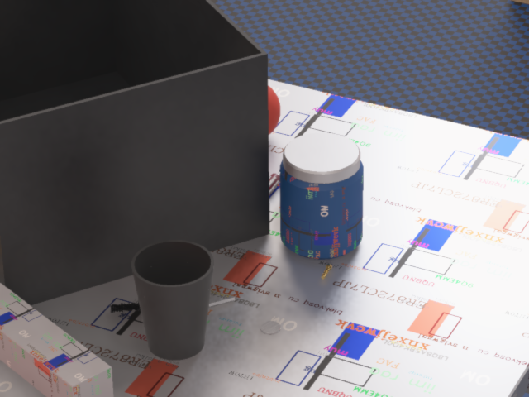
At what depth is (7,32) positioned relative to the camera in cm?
245.6

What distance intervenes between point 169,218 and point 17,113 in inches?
14.34

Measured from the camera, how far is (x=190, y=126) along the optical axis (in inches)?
84.27

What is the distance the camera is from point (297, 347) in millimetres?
2092

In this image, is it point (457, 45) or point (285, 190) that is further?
point (457, 45)

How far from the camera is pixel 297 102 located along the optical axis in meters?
2.49

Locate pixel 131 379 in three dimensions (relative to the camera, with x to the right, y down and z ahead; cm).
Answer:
(-13.0, 17.5, 205.3)

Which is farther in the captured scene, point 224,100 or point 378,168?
point 378,168

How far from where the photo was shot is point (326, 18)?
431.7 cm

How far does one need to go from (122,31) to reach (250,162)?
0.37m

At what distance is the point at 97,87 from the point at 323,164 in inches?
17.62

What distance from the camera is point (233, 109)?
7.072 ft

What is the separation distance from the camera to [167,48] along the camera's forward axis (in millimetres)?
2379

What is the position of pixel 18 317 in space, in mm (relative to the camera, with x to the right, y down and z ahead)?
(-241, 116, 2074)

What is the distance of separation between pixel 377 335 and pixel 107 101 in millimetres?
354

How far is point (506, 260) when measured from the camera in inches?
87.15

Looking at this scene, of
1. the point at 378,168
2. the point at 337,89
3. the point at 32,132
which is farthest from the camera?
the point at 337,89

